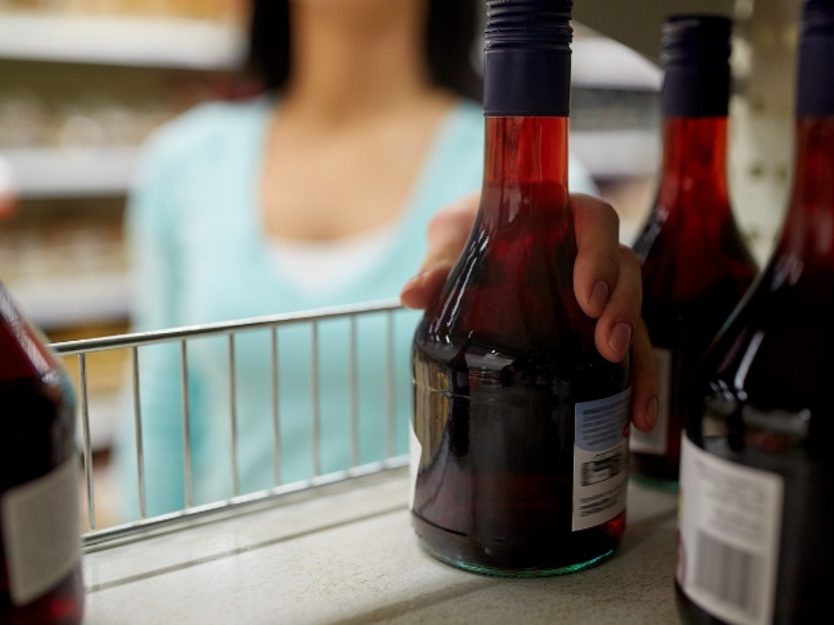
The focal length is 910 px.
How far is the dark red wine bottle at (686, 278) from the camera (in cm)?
52.3
